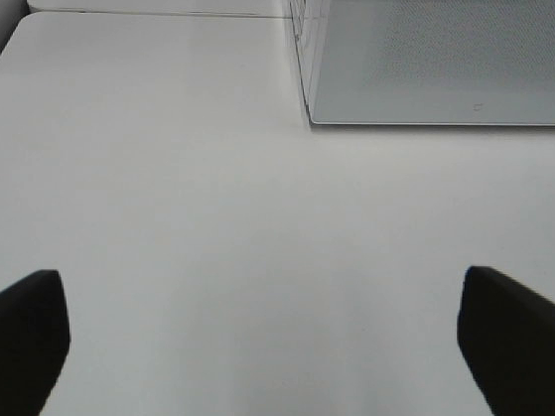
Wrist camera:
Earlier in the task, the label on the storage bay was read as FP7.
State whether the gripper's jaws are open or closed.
Open
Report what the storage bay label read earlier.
The storage bay label read FP7.
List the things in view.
A pale, flat surface, a grey panel-like object with a finely dotted area, and two black gripper fingers are in view.
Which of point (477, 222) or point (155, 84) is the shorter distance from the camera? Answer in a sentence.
Comparing point (477, 222) and point (155, 84), the smaller distance from the camera belongs to point (477, 222).
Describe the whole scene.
The view shows a mostly bare, pale surface with soft, faint reflections on it. A grey object with a finely dotted area and a thin edge is at the upper right, and pale panels with dark seams run along the top. Dark gripper fingers show at the lower left and lower right, with nothing between them.
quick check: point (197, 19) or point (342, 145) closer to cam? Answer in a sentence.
Point (197, 19) and point (342, 145) differ in depth, and the closer of them is point (342, 145).
